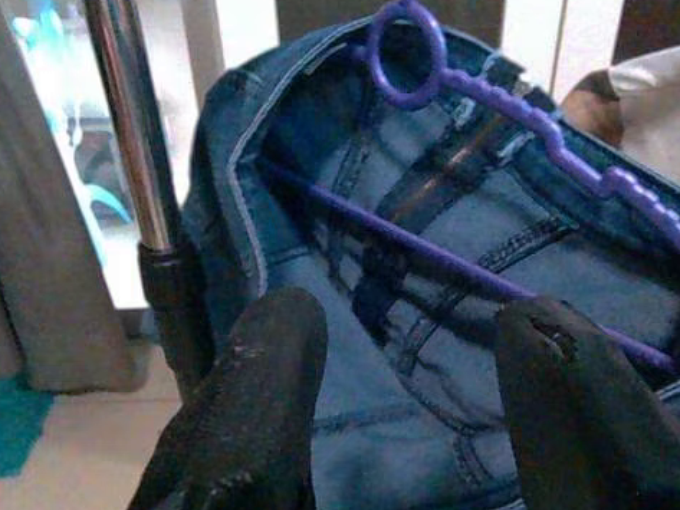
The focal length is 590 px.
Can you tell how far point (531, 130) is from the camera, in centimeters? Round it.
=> Roughly 22 cm from the viewpoint.
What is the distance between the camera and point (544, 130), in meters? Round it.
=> Maybe 0.22 m.
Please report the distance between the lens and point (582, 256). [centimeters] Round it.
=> 23 cm from the camera.
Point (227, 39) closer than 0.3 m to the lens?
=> No.
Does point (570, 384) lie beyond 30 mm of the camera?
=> Yes.
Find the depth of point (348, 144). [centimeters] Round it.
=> 28 cm or so.
